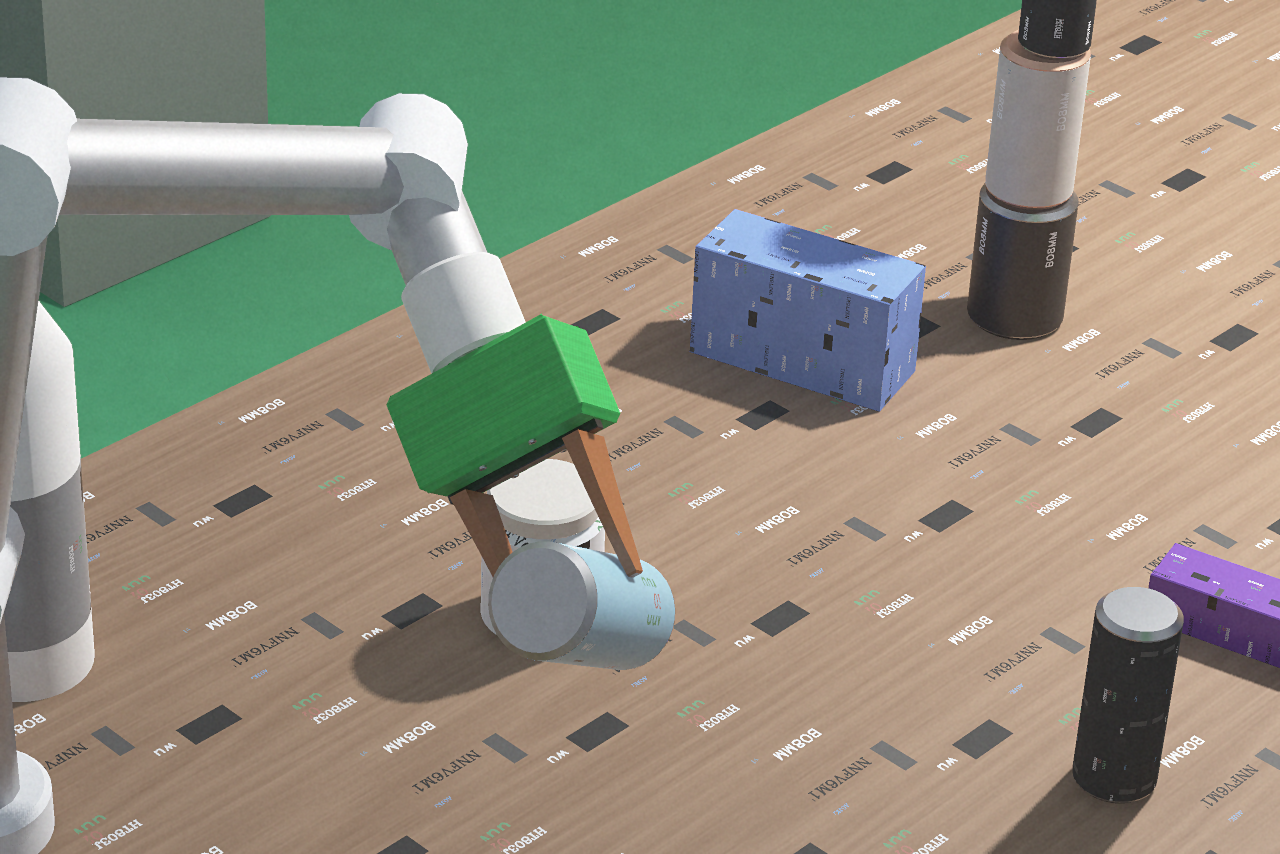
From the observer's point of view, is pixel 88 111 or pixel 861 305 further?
pixel 88 111

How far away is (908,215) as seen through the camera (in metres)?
2.589

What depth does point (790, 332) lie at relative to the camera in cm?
235.0

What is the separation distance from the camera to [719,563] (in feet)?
7.163

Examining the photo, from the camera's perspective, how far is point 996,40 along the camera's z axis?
2.856 metres

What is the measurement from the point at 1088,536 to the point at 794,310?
279 millimetres

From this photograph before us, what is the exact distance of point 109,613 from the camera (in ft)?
6.927

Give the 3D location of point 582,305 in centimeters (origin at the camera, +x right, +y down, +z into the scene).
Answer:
(-4.4, -9.3, 245.5)

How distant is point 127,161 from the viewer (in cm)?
170.2

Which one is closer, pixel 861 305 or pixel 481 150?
pixel 861 305

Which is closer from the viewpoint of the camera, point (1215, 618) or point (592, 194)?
point (1215, 618)

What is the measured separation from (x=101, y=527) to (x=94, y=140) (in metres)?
0.554

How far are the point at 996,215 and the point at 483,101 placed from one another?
1.825 metres

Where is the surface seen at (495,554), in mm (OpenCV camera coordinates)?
(-83, 73, 1834)

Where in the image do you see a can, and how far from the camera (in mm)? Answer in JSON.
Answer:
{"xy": [1020, 267], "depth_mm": 2397}

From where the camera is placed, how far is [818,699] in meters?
2.064

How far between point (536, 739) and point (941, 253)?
690 mm

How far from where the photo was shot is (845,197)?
261.0 centimetres
